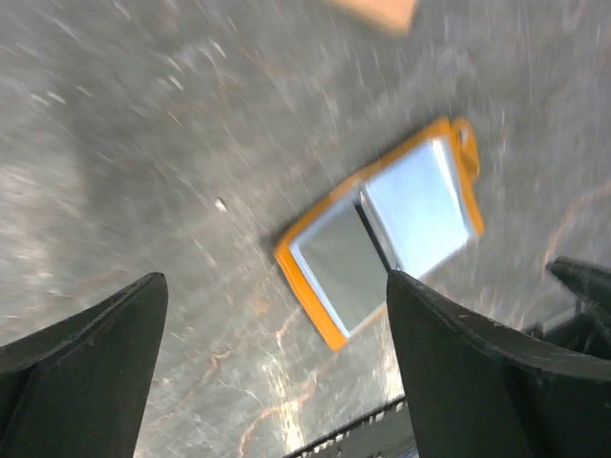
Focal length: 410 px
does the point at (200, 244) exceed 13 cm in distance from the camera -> Yes.
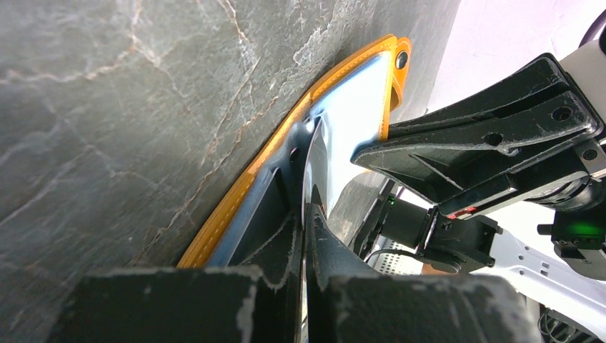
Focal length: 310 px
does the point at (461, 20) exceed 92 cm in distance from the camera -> No.
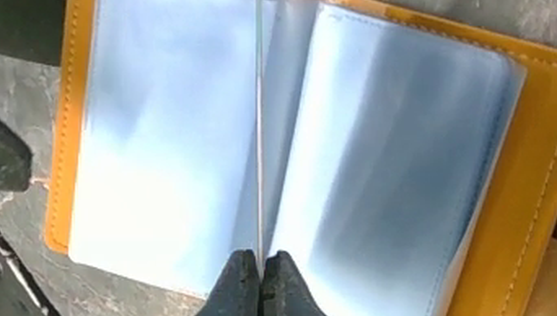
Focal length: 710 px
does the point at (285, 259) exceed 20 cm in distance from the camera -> No.
